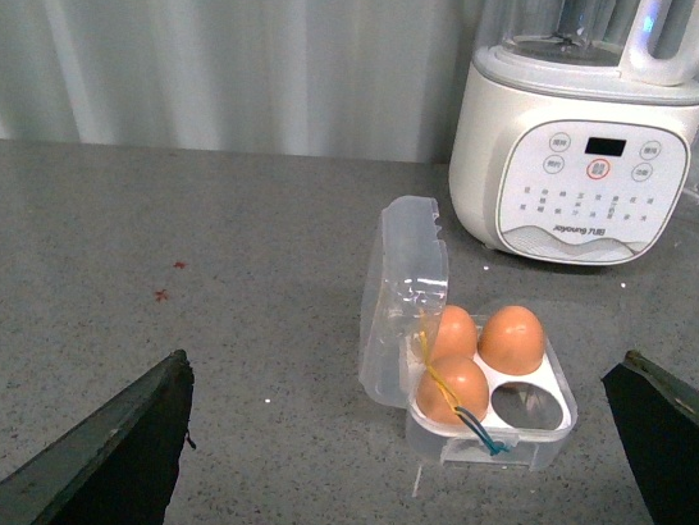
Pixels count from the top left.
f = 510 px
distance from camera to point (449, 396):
28.2 cm
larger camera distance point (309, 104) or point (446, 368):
point (309, 104)
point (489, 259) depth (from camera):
51.1 cm
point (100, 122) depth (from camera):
69.8 cm
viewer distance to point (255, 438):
31.1 cm
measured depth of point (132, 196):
60.0 cm
